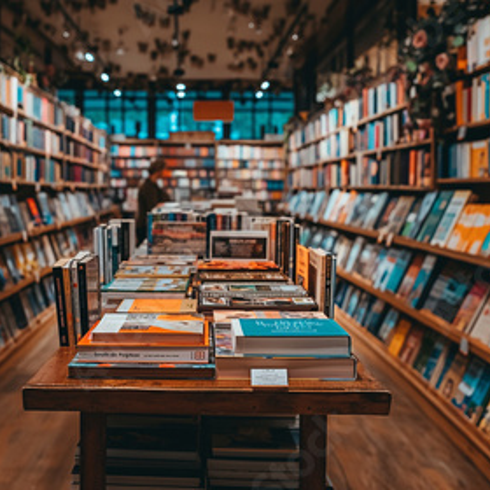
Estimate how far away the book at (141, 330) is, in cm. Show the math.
Edges: (93, 328), (206, 329)
True size ≈ 27.3 cm
Size in pixels = √((206 − 93)² + (329 − 328)²) = 113 px
Focal length ≈ 540 px
Depth = focal length × true size ÷ size in pixels = 540 × 27.3 ÷ 113 = 130.5 cm
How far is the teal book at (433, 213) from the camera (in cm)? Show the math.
Edges: (447, 190), (421, 241)
True size ≈ 38.3 cm
Size in pixels = √((447 − 421)² + (241 − 190)²) = 57 px
Depth = focal length × true size ÷ size in pixels = 540 × 38.3 ÷ 57 = 362.8 cm
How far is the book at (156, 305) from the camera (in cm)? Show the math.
Edges: (117, 307), (197, 307)
True size ≈ 24.6 cm
Size in pixels = 197 − 117 = 80 px
Depth = focal length × true size ÷ size in pixels = 540 × 24.6 ÷ 80 = 166.1 cm
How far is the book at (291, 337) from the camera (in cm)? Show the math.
Edges: (232, 338), (350, 338)
True size ≈ 28.0 cm
Size in pixels = 350 − 232 = 118 px
Depth = focal length × true size ÷ size in pixels = 540 × 28.0 ÷ 118 = 128.1 cm
